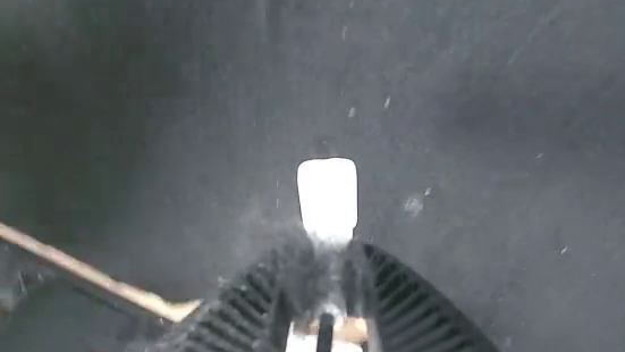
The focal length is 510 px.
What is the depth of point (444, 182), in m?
0.209
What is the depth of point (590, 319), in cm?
23.9
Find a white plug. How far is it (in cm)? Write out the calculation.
Position in the image: (327, 195)
Endpoints: (327, 159), (327, 244)
Span in the image = 244 - 159 = 85 px
Real span: about 2.1 cm
Depth = focal length * real span / span in the image = 510 * 2.1 / 85 = 12.6 cm
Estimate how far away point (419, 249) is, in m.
0.225
